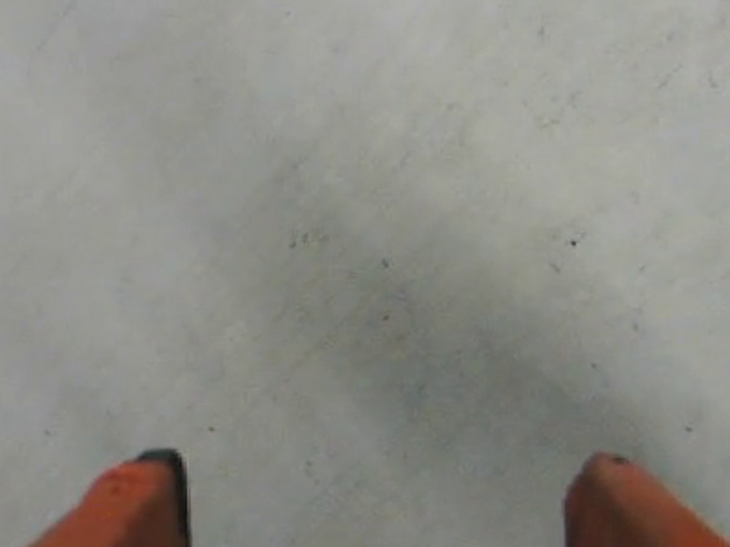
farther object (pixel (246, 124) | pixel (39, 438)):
Pixel (39, 438).
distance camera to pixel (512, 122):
8.0 in.
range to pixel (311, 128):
8.8 in.
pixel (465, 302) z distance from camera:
8.3 in.
